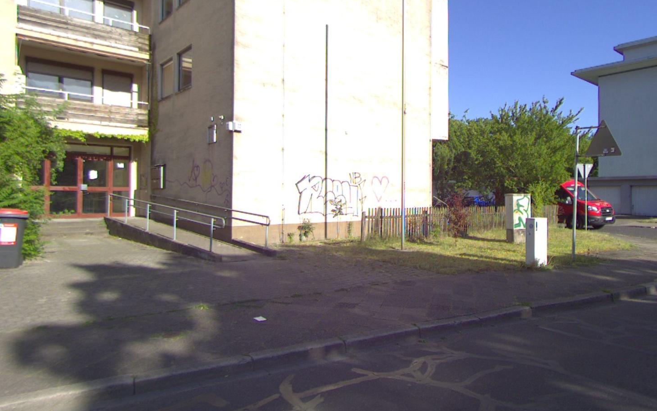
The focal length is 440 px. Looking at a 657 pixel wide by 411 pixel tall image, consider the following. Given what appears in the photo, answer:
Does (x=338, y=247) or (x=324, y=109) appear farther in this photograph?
(x=324, y=109)

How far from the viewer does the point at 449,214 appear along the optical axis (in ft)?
37.8

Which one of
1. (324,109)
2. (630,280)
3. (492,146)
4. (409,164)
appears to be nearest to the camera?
(630,280)

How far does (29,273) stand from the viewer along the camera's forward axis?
26.4ft

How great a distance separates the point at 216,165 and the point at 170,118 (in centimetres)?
395

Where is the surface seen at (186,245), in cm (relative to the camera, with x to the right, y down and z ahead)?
(-326, 88, 1046)

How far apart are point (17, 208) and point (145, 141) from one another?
858 centimetres

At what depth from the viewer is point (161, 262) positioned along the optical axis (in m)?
9.45

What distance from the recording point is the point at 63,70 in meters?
16.5

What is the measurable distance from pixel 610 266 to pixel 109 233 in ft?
46.9

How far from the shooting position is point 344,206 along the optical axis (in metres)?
14.4

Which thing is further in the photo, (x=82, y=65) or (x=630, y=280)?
(x=82, y=65)

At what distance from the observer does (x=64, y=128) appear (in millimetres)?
15329

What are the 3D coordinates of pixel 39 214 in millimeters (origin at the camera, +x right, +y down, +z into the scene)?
(-5973, 165, 9538)

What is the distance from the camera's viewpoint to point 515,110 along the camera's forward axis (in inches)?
757

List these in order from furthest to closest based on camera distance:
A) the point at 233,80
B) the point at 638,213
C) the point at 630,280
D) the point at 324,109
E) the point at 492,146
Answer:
the point at 638,213, the point at 492,146, the point at 324,109, the point at 233,80, the point at 630,280

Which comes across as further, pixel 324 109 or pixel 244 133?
pixel 324 109

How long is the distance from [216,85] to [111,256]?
5.19m

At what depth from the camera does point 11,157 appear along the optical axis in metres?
9.16

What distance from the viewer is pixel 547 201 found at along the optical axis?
60.5 ft

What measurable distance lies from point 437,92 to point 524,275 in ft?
36.9

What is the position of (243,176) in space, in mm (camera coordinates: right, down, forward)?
(-2288, -753, 12100)

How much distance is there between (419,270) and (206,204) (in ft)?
23.1
